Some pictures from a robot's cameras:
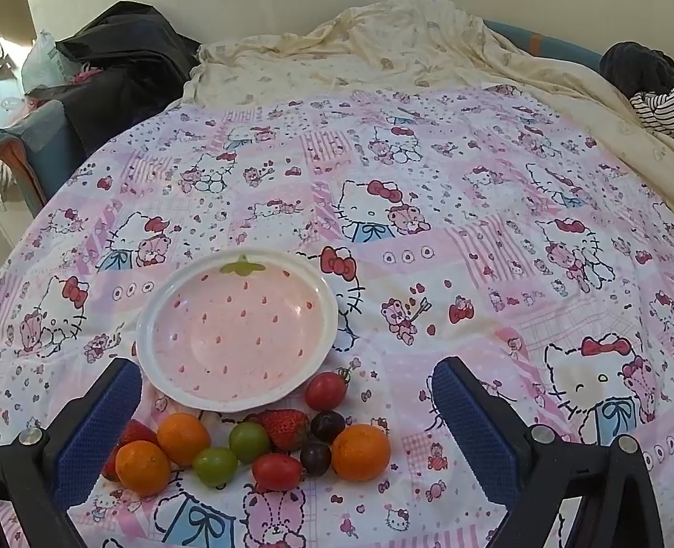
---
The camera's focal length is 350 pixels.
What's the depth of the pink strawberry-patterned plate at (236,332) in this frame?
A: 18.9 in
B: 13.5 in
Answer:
B: 13.5 in
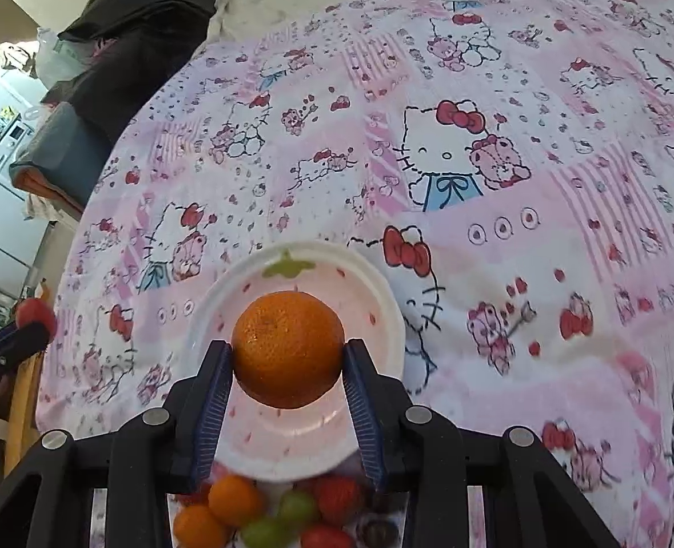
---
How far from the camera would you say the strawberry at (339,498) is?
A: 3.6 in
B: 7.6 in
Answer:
B: 7.6 in
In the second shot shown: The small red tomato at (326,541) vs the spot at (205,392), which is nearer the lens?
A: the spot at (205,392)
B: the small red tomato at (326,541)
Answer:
A: the spot at (205,392)
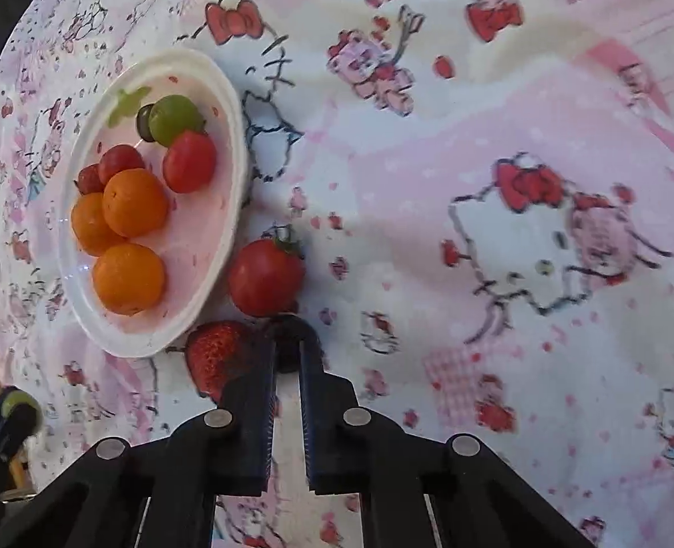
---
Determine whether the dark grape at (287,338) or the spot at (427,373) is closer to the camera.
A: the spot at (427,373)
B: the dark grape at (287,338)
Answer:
A: the spot at (427,373)
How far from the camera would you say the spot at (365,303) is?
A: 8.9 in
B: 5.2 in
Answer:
B: 5.2 in
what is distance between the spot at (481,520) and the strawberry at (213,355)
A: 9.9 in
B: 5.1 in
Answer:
B: 5.1 in
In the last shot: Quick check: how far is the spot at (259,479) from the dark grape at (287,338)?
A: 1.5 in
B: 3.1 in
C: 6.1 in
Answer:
B: 3.1 in
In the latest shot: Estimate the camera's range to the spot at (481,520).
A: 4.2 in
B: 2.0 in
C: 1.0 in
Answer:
B: 2.0 in
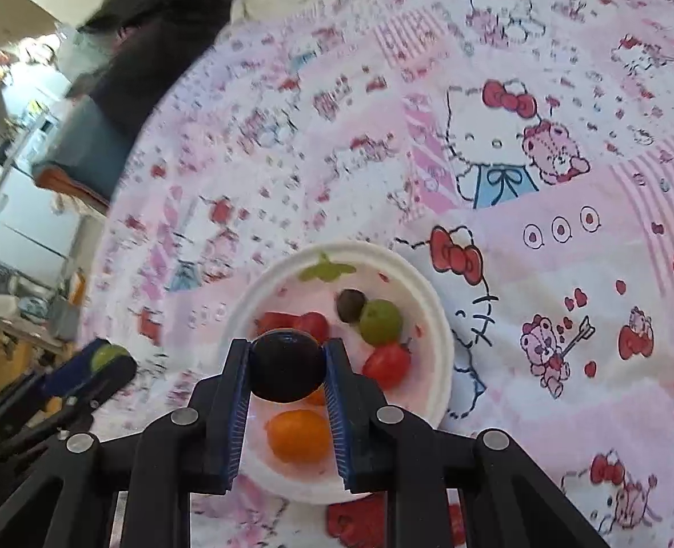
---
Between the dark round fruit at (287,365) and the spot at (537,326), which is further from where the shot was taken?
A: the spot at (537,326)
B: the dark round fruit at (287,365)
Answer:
A: the spot at (537,326)
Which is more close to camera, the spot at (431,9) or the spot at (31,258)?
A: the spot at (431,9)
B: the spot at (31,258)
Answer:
A: the spot at (431,9)
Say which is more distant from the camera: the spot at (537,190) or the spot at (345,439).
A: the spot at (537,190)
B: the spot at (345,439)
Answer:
A: the spot at (537,190)
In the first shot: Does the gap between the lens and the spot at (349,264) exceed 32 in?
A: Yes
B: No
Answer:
B: No
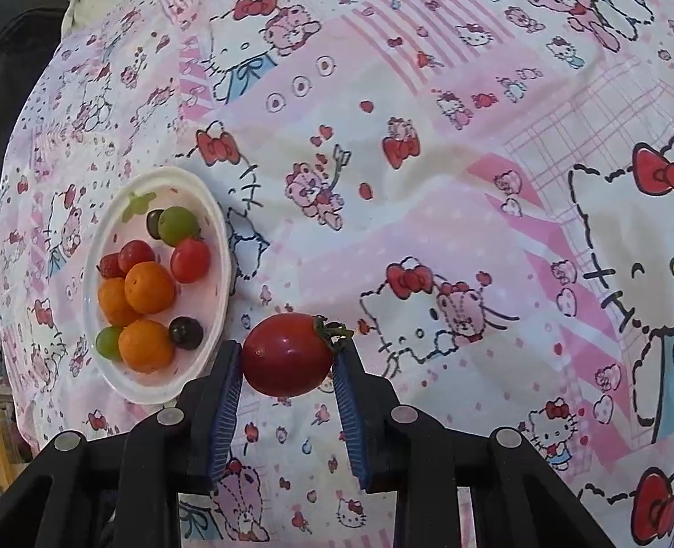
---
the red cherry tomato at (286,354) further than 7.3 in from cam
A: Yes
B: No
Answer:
B: No
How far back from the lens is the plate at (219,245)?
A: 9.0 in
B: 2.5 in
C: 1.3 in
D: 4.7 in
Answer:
A: 9.0 in
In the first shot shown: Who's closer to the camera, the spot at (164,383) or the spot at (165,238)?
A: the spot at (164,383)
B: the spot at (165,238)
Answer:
A: the spot at (164,383)
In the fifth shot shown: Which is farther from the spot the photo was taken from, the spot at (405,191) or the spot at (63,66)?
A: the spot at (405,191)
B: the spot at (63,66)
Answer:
B: the spot at (63,66)
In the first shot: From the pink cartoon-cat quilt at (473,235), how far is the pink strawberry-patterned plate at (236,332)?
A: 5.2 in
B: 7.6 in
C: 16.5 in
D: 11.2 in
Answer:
D: 11.2 in
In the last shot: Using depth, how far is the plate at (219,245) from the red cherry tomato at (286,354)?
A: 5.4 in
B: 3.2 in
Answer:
A: 5.4 in
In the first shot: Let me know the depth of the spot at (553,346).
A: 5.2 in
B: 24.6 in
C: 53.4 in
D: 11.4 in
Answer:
D: 11.4 in
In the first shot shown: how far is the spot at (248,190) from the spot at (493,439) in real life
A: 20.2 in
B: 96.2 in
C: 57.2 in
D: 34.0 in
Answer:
A: 20.2 in
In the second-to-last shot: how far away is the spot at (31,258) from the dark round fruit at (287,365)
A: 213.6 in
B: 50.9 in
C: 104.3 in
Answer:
C: 104.3 in
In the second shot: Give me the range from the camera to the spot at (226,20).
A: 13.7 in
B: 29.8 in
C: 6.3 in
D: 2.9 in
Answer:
B: 29.8 in
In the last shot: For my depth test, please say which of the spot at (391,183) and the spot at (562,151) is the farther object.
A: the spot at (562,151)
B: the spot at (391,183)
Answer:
B: the spot at (391,183)
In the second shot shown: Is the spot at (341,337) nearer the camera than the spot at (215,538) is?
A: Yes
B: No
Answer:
A: Yes
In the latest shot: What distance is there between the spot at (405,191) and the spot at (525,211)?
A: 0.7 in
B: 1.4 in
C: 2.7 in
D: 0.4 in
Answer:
C: 2.7 in
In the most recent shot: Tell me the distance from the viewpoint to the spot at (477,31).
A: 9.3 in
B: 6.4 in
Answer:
B: 6.4 in
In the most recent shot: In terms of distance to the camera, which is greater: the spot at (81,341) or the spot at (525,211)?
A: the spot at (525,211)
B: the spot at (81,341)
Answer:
B: the spot at (81,341)
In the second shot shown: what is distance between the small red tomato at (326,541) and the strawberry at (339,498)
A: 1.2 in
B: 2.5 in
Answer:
A: 1.2 in
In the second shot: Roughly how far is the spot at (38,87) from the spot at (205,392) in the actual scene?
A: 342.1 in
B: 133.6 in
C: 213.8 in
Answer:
B: 133.6 in
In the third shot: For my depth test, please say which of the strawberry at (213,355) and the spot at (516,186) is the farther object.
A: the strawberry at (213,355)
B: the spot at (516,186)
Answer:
A: the strawberry at (213,355)
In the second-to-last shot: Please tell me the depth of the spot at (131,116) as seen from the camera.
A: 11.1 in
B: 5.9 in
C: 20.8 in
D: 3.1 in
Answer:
C: 20.8 in
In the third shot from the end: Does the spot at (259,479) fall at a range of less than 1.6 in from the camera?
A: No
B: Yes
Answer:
A: No
